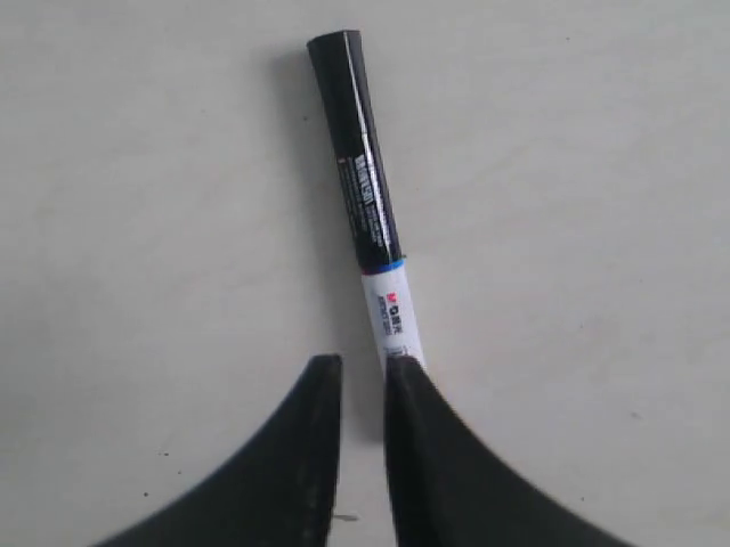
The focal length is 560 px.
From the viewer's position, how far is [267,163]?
192mm

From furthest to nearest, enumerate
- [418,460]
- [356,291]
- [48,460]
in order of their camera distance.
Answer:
[48,460] → [356,291] → [418,460]

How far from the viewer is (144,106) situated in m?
0.19

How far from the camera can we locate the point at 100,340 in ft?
0.69

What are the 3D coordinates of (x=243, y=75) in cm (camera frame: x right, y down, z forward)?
(-3.9, -5.7, 18.7)

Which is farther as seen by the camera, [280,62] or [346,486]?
[346,486]

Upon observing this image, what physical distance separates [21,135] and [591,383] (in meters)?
0.22

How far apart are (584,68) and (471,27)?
0.126 feet

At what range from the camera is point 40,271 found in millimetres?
205

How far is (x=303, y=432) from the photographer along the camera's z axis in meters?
0.09

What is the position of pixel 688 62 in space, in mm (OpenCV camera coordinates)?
(103, -59, 179)

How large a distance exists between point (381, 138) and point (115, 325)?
0.12 m

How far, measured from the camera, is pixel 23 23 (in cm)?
18.6

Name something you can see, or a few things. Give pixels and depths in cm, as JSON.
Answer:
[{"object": "marker", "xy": [366, 195], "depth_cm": 18.2}]

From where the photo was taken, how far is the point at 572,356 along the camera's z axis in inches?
7.97

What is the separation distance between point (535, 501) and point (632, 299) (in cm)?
14.9

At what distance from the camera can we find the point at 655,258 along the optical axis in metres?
0.19

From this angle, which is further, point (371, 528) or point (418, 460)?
point (371, 528)
